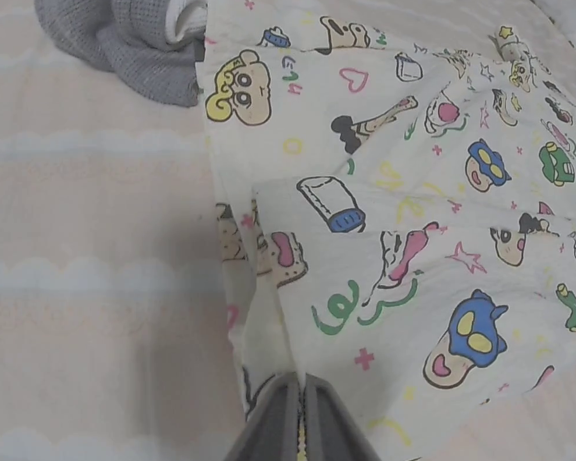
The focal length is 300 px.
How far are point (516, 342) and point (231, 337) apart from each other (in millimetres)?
142

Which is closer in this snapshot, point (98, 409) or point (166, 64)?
point (98, 409)

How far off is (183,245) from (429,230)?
0.395 feet

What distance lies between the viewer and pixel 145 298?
12.9 cm

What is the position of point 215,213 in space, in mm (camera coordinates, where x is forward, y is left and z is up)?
(152, 37, 9)

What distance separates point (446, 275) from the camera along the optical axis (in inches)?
5.26

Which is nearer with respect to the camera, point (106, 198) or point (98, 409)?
point (98, 409)

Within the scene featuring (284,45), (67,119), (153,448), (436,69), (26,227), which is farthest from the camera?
(436,69)

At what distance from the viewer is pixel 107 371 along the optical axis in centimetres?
11.3

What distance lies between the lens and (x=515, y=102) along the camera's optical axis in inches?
10.40

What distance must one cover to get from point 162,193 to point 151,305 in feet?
0.187

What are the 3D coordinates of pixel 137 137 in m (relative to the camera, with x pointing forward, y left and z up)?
(0.159, 0.086, 0.053)

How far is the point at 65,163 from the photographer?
0.468ft

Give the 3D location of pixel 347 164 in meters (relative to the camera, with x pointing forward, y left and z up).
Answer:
(0.170, -0.034, 0.038)

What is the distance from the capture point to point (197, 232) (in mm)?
146

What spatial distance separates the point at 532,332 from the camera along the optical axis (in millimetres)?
131

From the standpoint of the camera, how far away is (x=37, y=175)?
0.136 meters

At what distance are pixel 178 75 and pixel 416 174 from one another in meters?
0.158

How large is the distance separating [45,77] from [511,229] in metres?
0.324

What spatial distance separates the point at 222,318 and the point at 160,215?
59 millimetres

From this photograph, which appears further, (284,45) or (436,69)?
(436,69)

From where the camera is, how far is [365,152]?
173 mm

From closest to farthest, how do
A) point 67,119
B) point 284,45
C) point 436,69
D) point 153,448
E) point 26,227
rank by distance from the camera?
point 153,448, point 26,227, point 67,119, point 284,45, point 436,69
